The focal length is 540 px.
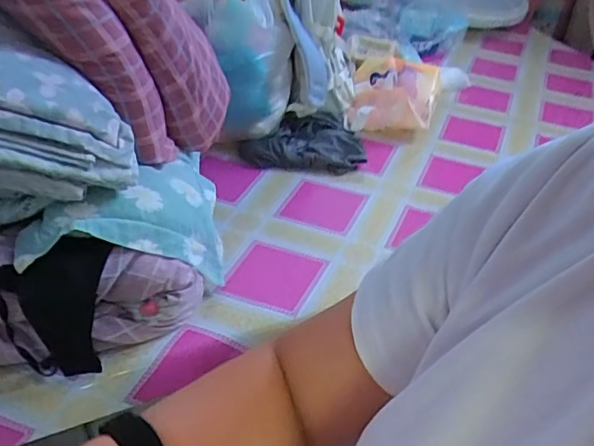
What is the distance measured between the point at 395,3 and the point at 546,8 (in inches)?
30.32

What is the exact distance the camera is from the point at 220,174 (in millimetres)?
1192

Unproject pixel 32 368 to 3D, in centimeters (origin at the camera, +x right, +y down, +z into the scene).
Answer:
(-38.7, 21.3, 78.3)

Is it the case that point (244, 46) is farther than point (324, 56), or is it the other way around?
point (324, 56)

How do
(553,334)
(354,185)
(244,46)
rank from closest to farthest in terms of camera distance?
(553,334)
(244,46)
(354,185)

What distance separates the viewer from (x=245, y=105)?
119.5 centimetres

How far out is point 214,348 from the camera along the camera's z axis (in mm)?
873

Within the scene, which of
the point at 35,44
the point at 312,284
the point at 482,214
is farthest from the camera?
the point at 312,284

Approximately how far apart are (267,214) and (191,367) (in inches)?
15.50

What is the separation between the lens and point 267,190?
1.194 meters

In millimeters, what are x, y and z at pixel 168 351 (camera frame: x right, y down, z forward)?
(-207, 206, 859)

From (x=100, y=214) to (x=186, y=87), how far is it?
11.03 inches

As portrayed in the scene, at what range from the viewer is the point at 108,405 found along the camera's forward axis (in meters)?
0.817

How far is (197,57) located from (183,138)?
0.145m

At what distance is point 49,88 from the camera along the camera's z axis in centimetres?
70.1

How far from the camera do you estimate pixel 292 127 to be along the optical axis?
1315 mm

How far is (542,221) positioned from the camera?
0.229 meters

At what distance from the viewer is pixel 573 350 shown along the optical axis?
20.0 cm

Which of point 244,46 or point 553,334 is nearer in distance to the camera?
point 553,334

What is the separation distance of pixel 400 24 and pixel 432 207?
739 millimetres

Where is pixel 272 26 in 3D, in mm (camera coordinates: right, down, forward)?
(-52, -420, 1143)

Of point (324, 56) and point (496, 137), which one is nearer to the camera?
point (324, 56)

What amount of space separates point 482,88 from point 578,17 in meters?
0.884
